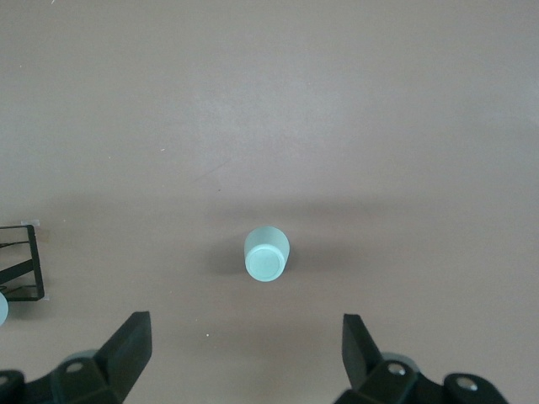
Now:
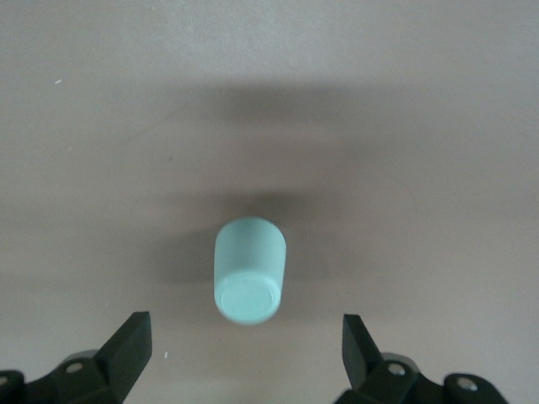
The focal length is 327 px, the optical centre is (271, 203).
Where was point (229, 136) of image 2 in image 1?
[253, 176]
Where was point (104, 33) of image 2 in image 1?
[190, 125]
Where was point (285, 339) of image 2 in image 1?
[293, 321]
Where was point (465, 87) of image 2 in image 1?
[384, 144]
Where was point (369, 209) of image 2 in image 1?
[339, 219]
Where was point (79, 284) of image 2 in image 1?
[155, 276]
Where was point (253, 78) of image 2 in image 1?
[266, 144]
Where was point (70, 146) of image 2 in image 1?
[163, 185]
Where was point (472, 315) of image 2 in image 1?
[426, 298]
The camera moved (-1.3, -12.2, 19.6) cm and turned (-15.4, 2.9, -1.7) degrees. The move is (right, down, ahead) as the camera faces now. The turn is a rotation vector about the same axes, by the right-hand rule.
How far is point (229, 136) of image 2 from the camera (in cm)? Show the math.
In image 1: (253, 176)
Lens distortion: small
With the camera's turn undone = (253, 176) rotated by (15.4, -2.9, 1.7) degrees = (237, 82)
Shift in y = 82 - 136 = -54 px
Pixels from centre = 82 - 203 = -121 px
Depth = (focal length × move down - pixels from centre × move ahead) / shift = (327 × (-12.2) - (-121) × 19.6) / (-54) = (-3989.4 - (-2371.6)) / (-54) = -1617.8 / (-54) = 30.0 cm
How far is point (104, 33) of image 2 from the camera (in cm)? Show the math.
In image 1: (190, 125)
Lens distortion: small
With the camera's turn undone = (190, 125) rotated by (15.4, -2.9, 1.7) degrees = (166, 18)
Shift in x = 166 - 104 = 62 px
Pixels from centre = 166 - 271 = -105 px
Depth = (focal length × move right - pixels from centre × move ahead) / shift = (327 × (-1.3) - (-105) × 19.6) / 62 = (-425.1 - (-2058)) / 62 = 1632.9 / 62 = 26.3 cm
